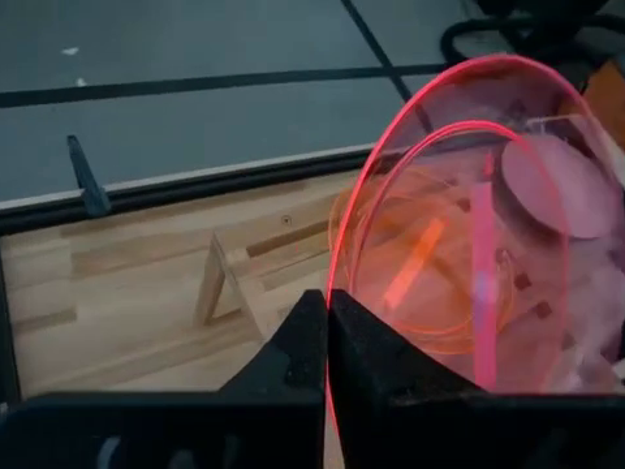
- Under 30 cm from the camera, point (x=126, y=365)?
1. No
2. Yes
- 1. No
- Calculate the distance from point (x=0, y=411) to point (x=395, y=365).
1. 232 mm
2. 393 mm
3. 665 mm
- 2. 393 mm
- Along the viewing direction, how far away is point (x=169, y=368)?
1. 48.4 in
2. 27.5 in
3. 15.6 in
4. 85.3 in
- 3. 15.6 in
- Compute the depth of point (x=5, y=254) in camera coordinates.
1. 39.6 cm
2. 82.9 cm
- 1. 39.6 cm
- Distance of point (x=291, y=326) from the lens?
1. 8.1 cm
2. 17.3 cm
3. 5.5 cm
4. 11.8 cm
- 1. 8.1 cm
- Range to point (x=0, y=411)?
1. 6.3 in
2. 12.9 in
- 2. 12.9 in
